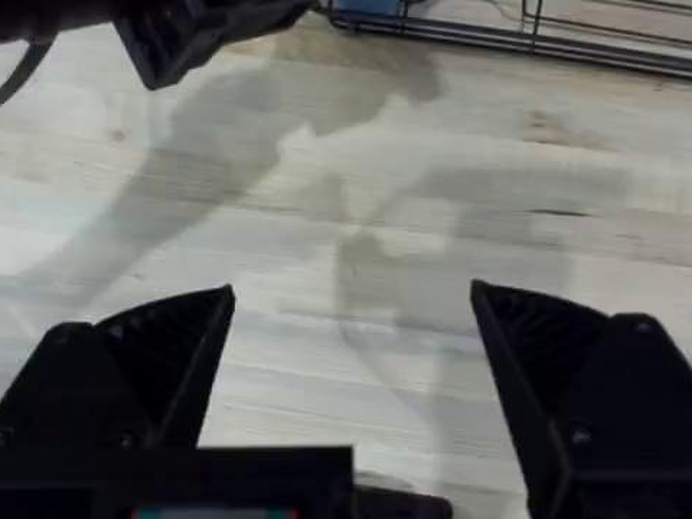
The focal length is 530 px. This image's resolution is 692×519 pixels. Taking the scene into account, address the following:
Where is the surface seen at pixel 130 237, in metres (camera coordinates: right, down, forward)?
(-0.202, -0.021, 0.493)

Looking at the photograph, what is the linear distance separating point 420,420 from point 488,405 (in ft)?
0.208

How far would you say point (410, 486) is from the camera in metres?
0.500

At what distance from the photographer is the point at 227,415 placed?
50.4 cm

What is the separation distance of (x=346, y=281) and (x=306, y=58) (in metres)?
0.204

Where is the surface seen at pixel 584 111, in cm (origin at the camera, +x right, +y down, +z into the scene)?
(20.7, -12.9, 45.6)

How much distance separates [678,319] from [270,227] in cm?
37.3

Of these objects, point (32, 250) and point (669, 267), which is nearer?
point (669, 267)

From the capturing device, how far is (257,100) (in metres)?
0.473

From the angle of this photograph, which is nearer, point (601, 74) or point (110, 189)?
point (601, 74)

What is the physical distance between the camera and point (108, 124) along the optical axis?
48.4cm

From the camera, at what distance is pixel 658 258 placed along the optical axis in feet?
1.523

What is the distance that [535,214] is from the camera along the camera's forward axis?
46.7 cm

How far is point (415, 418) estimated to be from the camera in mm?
493

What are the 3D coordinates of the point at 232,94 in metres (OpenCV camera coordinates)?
(-0.102, -0.149, 0.474)

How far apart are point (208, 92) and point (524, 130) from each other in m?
0.284

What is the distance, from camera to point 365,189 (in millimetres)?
475

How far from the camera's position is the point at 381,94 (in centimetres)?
46.6

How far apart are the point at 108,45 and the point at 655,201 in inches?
19.98

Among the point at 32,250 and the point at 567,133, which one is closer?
the point at 567,133

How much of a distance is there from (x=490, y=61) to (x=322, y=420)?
14.14 inches
